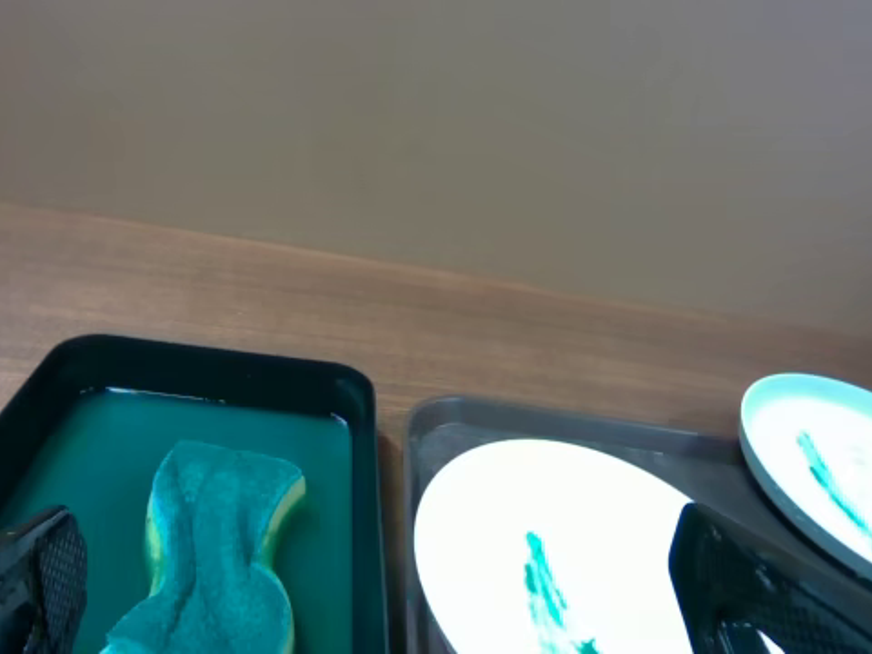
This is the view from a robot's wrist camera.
how much to move the arm left or right and up or down so it lines up with the green sponge located at (215, 609)

2.5 in to the left and 4.9 in down.

How far past the fingertips, in the pointing direction, is the green sponge located at (215, 609)?

About 3.3 in.

